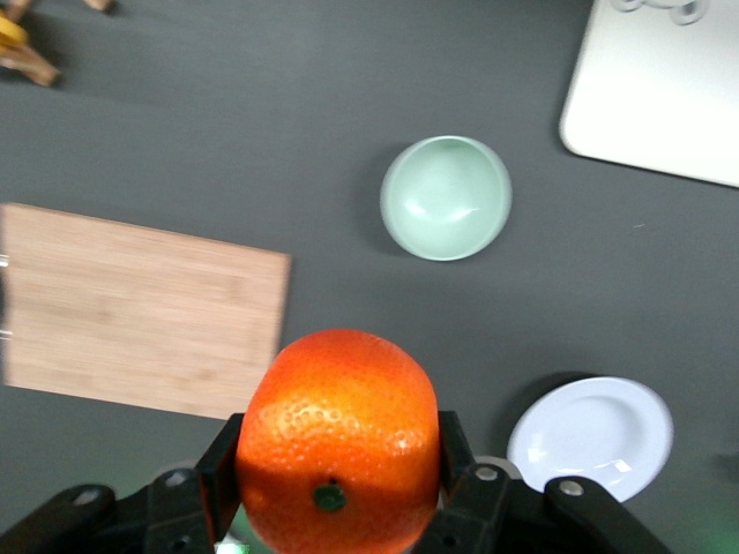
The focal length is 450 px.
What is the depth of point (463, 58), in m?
0.496
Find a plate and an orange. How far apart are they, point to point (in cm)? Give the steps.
Plate: pixel (602, 429), depth: about 62.5 cm
Orange: pixel (337, 453), depth: about 11.9 cm
Gap in the image plane: about 37.0 cm
Depth gap = 62.5 - 11.9 = 50.6 cm
Distance = sqrt(gap in the image plane^2 + depth gap^2) = sqrt(37.0^2 + 50.6^2) = 62.7 cm
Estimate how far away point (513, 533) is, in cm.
10.3
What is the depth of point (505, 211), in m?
0.492
